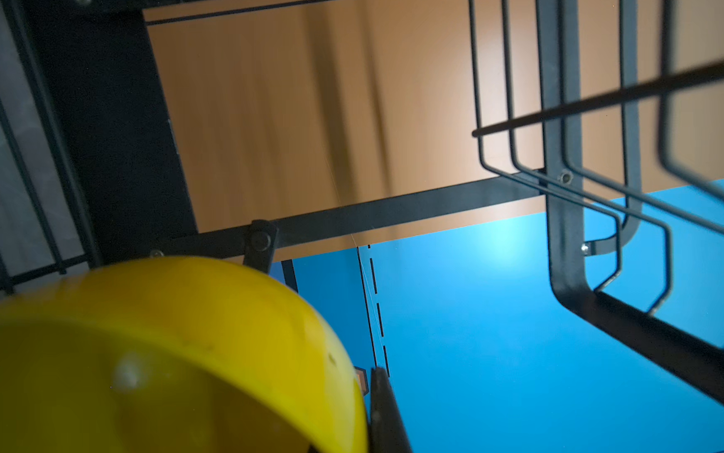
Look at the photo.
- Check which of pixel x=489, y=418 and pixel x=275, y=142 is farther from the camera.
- Pixel x=489, y=418.
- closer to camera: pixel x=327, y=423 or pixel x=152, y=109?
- Pixel x=327, y=423.
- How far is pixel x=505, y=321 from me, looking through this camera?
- 31.3 cm.
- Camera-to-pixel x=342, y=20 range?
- 24.6 cm.
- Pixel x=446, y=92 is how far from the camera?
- 26.0 cm.
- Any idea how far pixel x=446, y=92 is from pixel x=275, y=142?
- 16.5 cm.
